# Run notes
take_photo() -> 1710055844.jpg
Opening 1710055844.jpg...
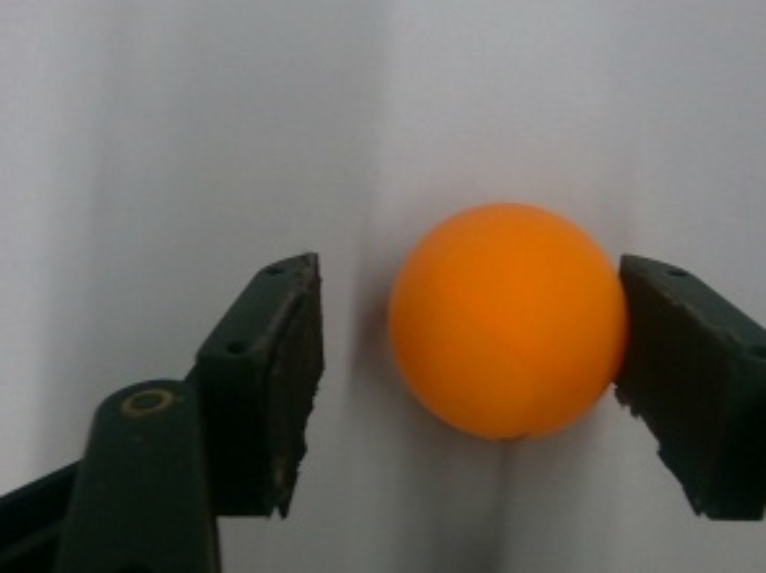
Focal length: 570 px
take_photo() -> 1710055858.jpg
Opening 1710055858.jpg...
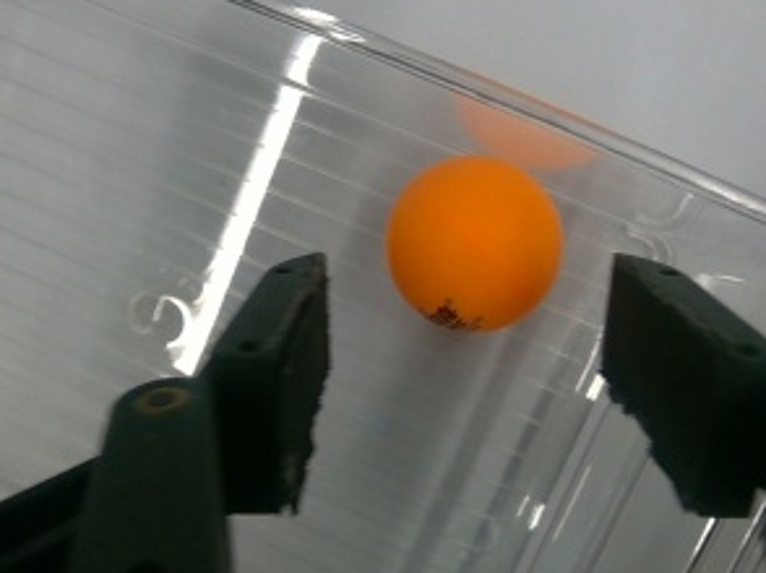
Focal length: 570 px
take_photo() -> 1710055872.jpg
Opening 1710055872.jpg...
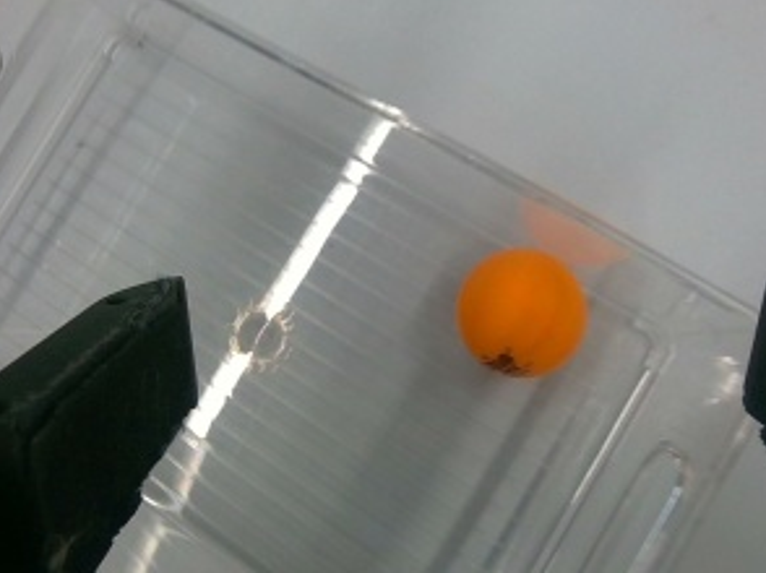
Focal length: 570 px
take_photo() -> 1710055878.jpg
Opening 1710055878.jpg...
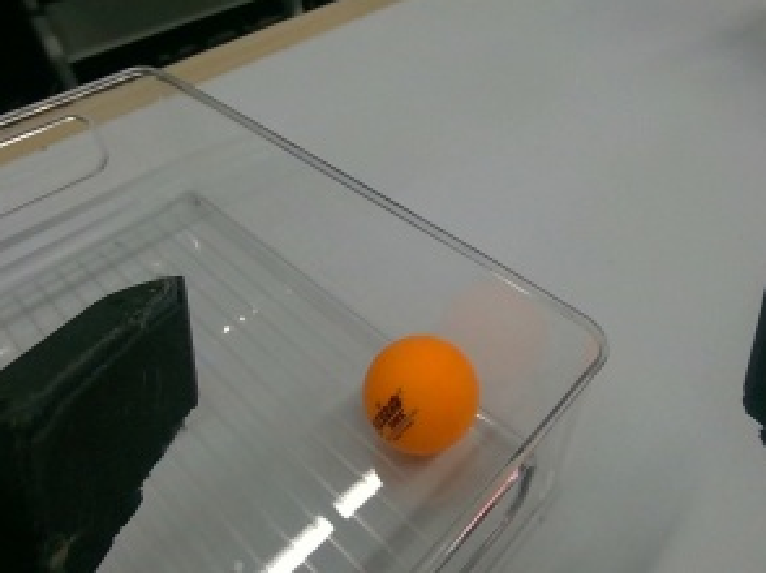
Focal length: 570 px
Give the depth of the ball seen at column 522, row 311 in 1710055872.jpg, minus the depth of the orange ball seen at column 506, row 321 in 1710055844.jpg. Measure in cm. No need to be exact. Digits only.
8
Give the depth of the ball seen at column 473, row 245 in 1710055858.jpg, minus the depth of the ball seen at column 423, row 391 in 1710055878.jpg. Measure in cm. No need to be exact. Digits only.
-7
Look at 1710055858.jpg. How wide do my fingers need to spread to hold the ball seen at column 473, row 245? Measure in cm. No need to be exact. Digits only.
4
